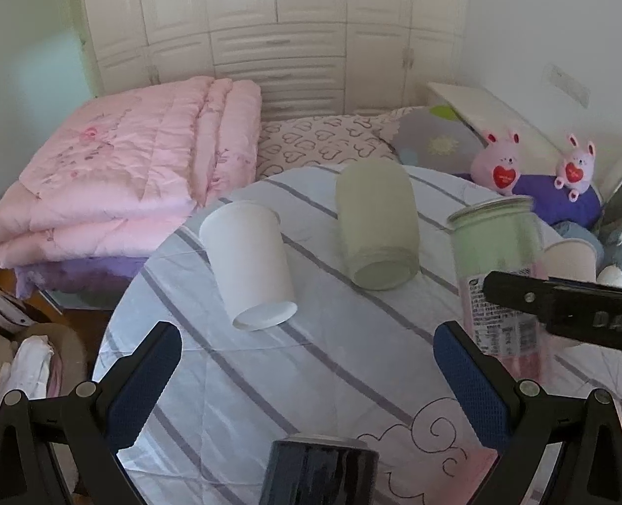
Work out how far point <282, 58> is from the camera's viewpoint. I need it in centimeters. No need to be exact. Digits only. 150
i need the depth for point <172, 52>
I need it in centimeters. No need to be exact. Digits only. 137
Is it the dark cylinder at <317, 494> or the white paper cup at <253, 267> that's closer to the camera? dark cylinder
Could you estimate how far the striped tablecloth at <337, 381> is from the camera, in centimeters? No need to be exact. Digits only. 21
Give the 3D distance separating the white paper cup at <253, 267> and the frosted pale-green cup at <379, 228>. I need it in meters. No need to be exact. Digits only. 0.10
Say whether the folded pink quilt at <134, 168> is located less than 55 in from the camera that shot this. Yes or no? Yes.
